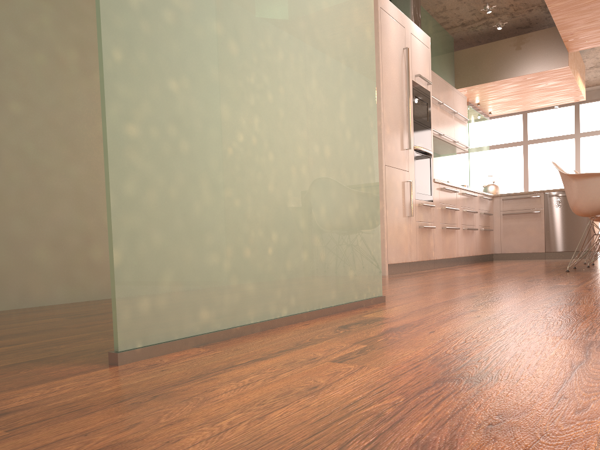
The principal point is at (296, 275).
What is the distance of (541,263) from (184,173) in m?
5.02

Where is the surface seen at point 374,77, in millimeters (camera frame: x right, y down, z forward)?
(323, -815, 2125)

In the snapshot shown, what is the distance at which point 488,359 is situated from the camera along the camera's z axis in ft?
3.36

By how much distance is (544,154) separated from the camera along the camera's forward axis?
11292 millimetres

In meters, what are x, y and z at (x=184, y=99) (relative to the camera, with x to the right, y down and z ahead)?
(-0.27, -0.43, 1.26)

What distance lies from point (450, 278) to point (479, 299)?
1463 millimetres

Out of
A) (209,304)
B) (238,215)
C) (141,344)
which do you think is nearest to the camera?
(141,344)

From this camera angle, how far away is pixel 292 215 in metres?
1.64

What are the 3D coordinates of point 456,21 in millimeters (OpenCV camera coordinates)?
(2279, -3601, 7336)

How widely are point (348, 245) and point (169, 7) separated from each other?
101cm

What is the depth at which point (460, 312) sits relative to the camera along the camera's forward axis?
69.5 inches

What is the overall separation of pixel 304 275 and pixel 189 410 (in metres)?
0.97

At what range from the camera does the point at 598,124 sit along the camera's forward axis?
10.7 meters

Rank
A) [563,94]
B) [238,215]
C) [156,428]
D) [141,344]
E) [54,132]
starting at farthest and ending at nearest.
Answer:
[563,94], [54,132], [238,215], [141,344], [156,428]

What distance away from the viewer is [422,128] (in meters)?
4.89

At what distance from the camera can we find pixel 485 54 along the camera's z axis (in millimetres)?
7679

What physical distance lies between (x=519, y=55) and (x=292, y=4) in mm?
6998

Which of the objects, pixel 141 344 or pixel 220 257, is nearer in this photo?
pixel 141 344

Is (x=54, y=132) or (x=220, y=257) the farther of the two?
(x=54, y=132)

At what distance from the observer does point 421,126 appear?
192 inches

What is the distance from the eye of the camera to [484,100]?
8618 millimetres

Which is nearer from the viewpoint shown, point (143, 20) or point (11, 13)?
point (143, 20)

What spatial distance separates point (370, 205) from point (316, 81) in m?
0.55
